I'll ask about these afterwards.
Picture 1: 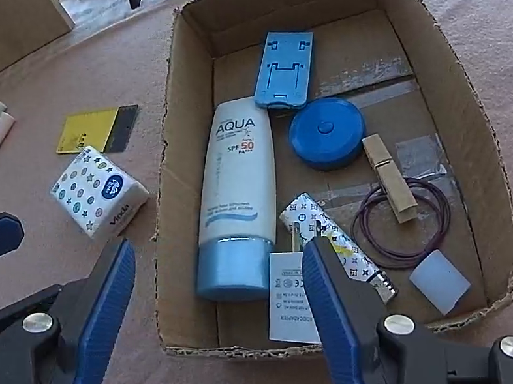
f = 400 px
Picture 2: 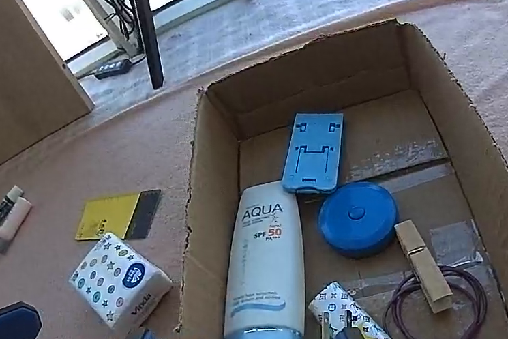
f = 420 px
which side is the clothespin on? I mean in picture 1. right
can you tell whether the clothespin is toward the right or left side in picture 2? right
